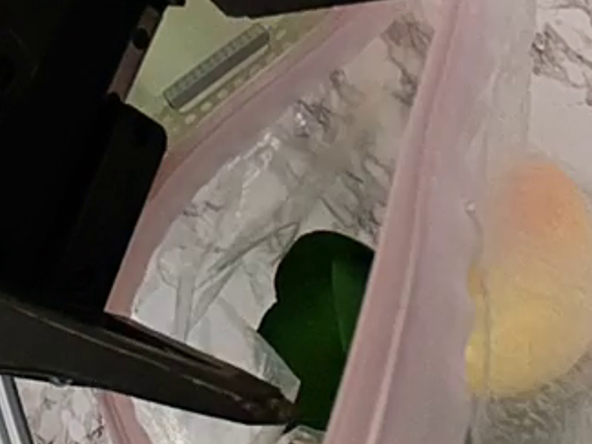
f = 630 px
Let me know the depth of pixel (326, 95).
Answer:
About 46.7 cm from the camera.
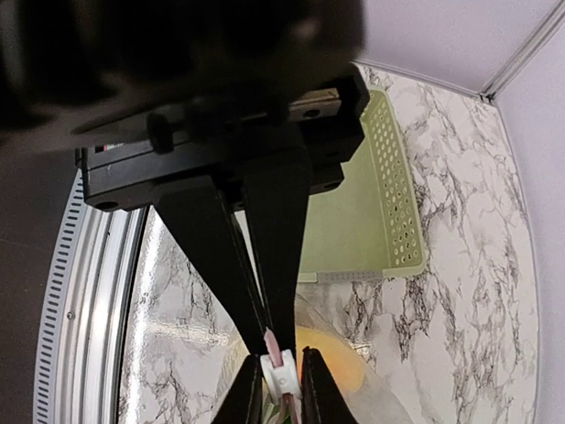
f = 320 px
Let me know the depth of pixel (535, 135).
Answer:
About 53.3 cm from the camera.
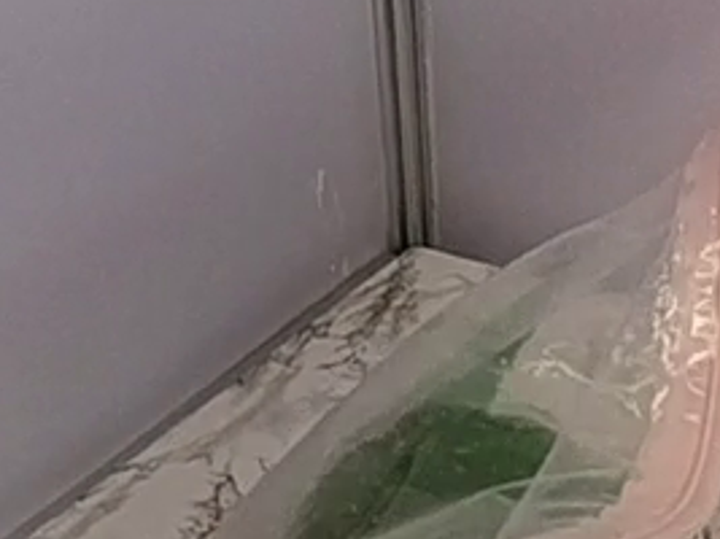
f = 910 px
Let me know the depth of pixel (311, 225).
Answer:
About 73.1 cm from the camera.
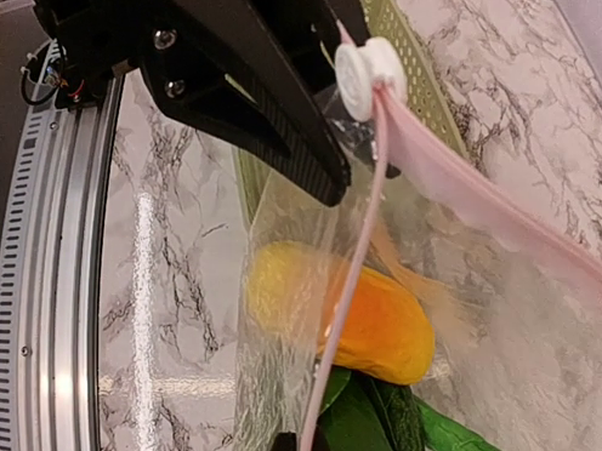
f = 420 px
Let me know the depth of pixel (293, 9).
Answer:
About 11.0 cm from the camera.
